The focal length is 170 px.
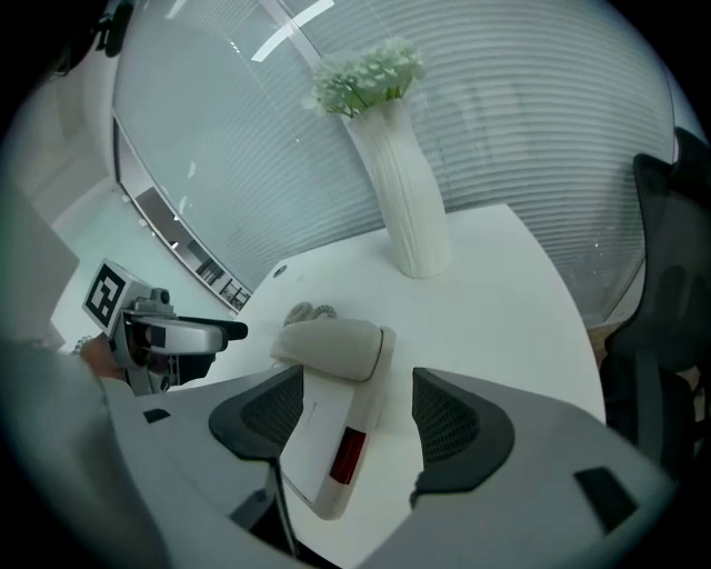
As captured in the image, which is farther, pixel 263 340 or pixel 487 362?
pixel 263 340

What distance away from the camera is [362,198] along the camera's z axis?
42.0cm

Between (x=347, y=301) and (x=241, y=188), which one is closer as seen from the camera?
(x=347, y=301)

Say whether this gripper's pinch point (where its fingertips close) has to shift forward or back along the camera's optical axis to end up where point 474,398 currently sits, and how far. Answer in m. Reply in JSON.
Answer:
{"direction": "back", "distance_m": 0.060}

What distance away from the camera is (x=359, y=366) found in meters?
0.114

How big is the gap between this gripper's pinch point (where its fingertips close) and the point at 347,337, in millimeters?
26

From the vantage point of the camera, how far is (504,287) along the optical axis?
0.172m

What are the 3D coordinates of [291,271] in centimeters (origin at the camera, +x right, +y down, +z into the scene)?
(-20.4, -4.2, 51.0)

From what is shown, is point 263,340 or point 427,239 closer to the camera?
point 427,239

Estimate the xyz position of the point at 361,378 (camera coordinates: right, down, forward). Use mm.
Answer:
(4, 68, 112)

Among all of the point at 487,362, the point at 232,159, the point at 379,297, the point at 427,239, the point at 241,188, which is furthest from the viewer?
the point at 241,188

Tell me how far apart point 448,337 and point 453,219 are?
0.890 ft

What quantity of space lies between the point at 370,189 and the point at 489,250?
0.313m

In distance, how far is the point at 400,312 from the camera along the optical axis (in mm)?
226

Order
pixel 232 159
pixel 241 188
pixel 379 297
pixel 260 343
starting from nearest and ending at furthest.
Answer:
pixel 379 297 → pixel 260 343 → pixel 232 159 → pixel 241 188

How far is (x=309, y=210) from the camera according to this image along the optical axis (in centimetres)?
48.7

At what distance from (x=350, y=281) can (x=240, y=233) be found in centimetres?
62.0

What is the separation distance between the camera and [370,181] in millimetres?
382

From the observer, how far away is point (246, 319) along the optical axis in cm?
44.6

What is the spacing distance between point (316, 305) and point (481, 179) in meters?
0.468

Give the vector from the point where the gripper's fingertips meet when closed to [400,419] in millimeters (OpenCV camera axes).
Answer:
(51, 79, 30)

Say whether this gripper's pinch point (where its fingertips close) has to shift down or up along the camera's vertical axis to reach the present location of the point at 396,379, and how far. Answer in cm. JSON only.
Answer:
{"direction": "down", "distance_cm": 5.1}

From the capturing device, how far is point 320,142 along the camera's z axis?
0.336 metres

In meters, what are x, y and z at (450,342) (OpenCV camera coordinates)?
(0.105, 0.064, 0.167)

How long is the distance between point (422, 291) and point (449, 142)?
339mm

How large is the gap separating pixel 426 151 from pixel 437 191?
0.743 feet

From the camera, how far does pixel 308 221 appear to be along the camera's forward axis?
51.7cm
